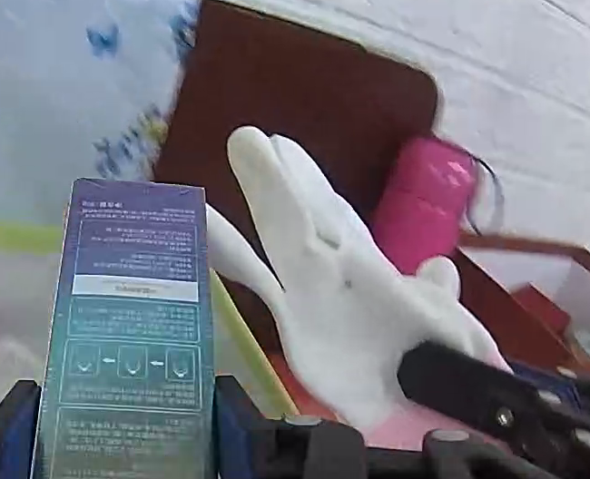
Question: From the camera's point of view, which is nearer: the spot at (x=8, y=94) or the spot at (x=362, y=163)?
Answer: The spot at (x=8, y=94).

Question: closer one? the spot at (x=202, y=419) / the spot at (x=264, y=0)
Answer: The spot at (x=202, y=419).

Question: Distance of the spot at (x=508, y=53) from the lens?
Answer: 54.3 centimeters.

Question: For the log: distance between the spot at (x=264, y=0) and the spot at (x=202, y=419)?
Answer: 33.1 centimeters.

